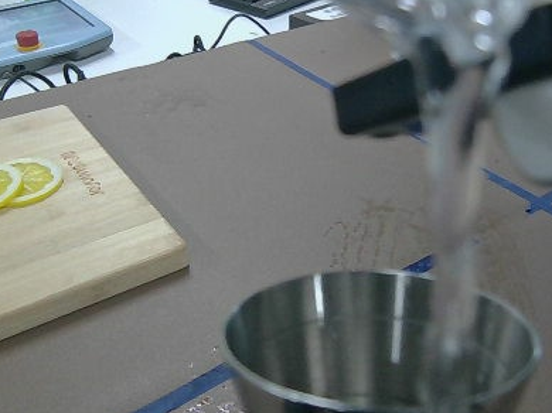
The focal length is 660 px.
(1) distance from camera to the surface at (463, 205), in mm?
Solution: I'd estimate 116 millimetres.
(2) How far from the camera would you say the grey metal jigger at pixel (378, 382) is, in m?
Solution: Somewhere near 0.209 metres.
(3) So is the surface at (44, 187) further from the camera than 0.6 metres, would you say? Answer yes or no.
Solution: No.
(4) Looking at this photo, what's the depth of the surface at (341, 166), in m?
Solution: I'd say 0.513 metres.
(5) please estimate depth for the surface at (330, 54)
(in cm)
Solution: Somewhere near 70.5 centimetres.
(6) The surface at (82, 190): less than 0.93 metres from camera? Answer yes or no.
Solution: Yes.
